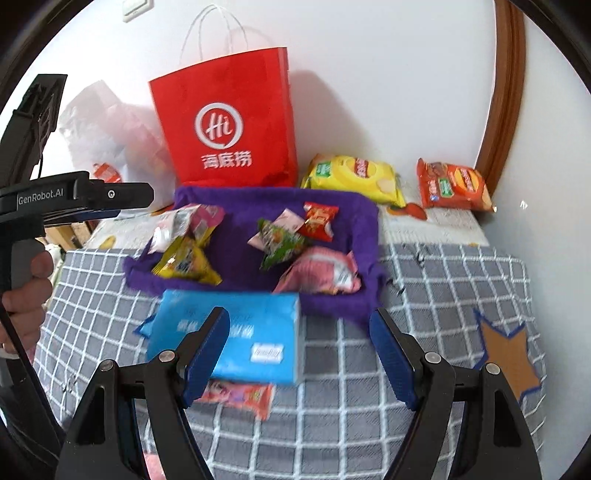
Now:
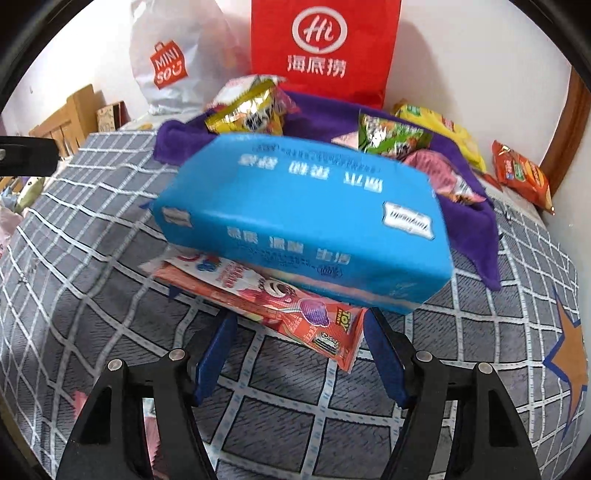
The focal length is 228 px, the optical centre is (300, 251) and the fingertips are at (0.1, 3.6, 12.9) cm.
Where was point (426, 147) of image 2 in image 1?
[312, 245]
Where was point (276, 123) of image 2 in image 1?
[199, 258]
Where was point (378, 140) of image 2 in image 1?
[273, 251]
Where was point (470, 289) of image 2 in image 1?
[357, 355]
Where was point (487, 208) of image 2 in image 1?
[368, 289]
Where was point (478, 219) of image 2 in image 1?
[355, 306]
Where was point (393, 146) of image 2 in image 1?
[285, 253]
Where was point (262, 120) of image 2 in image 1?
[187, 264]
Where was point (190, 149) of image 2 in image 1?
[149, 287]
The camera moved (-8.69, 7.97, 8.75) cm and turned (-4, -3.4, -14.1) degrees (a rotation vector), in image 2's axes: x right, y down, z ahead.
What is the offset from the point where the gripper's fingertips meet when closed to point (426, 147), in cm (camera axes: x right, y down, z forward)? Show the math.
Same point in image 1: (312, 245)
Lens distortion: too large to triangulate
Depth ≈ 17.6 cm
Right of the camera ≈ 12.0 cm
Down from the camera ≈ -9.8 cm
Offset = (right, down, depth) - fingertips = (12.0, -9.8, 17.6) - (0.1, 3.6, 12.9) = (11.9, -13.4, 4.7) cm
Between the fingers? no
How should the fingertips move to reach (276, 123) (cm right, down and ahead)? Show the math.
Same point in image 1: (199, 258)
Lens distortion: too large to triangulate
Depth ≈ 18.7 cm
Right of the camera ≈ -2.2 cm
Down from the camera ≈ -11.8 cm
Offset = (right, down, depth) - fingertips = (-2.2, -11.8, 18.7) - (0.1, 3.6, 12.9) = (-2.3, -15.4, 5.8) cm
Between the fingers? no
